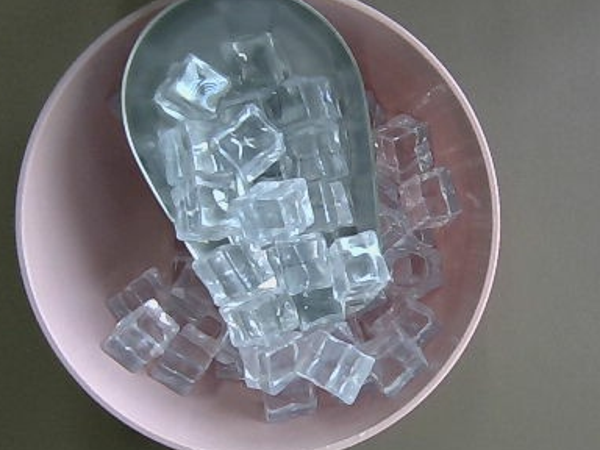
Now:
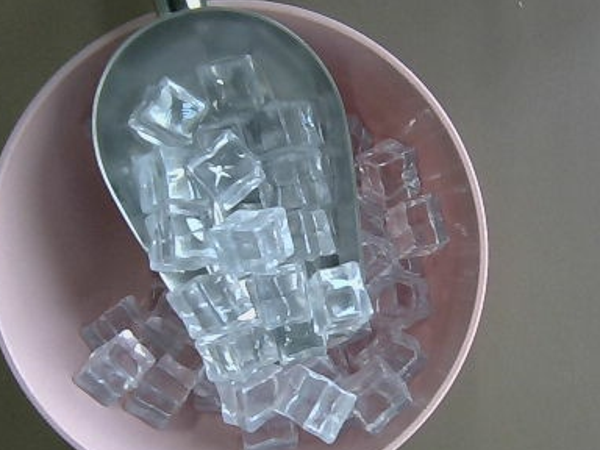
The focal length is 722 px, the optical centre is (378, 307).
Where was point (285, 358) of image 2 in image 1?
[305, 325]
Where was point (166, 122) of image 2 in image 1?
[191, 97]
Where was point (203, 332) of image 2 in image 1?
[228, 299]
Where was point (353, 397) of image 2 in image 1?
[372, 360]
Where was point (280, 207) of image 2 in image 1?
[300, 178]
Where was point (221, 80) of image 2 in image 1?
[243, 56]
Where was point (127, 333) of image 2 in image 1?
[152, 303]
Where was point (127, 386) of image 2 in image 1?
[153, 352]
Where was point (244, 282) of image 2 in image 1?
[266, 251]
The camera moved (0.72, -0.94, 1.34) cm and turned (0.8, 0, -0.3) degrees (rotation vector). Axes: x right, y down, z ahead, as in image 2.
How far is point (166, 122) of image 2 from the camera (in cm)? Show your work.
In image 1: (191, 97)
Lens distortion: small
Corrected for the turn = (191, 97) rotated by (-0.8, 0, 0.3) degrees = (193, 107)
Parallax in x = 193 - 166 = 27 px
Pixels from centre = 193 - 378 = -185 px
Depth = (focal length * move right - pixels from centre * move ahead) / parallax = (722 * 0.72 - (-185) * 1.34) / 27 = (519.84 - (-247.9)) / 27 = 767.74 / 27 = 28.4 cm
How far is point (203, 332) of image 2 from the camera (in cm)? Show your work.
In image 1: (228, 299)
Lens distortion: small
Corrected for the turn = (228, 299) rotated by (-0.8, 0, 0.3) degrees = (228, 308)
Parallax in x = 228 - 203 = 25 px
Pixels from centre = 228 - 378 = -150 px
Depth = (focal length * move right - pixels from centre * move ahead) / parallax = (722 * 0.72 - (-150) * 1.34) / 25 = (519.84 - (-201)) / 25 = 720.84 / 25 = 28.8 cm
